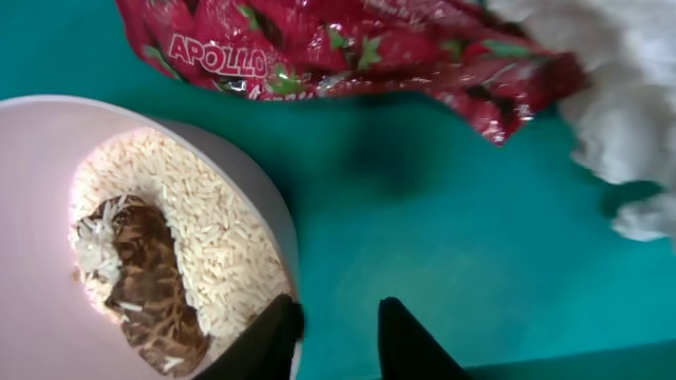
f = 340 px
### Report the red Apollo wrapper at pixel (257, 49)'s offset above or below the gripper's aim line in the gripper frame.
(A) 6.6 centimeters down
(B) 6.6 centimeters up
(B) 6.6 centimeters up

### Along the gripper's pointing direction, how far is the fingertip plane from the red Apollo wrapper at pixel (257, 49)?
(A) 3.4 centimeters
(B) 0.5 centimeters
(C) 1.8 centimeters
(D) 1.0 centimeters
(A) 3.4 centimeters

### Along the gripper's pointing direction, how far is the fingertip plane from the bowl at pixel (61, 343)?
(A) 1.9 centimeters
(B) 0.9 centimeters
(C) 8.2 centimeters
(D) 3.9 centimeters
(A) 1.9 centimeters

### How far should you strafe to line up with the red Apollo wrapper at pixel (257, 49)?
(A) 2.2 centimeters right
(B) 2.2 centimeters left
(B) 2.2 centimeters left

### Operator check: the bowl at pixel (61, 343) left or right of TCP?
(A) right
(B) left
(B) left

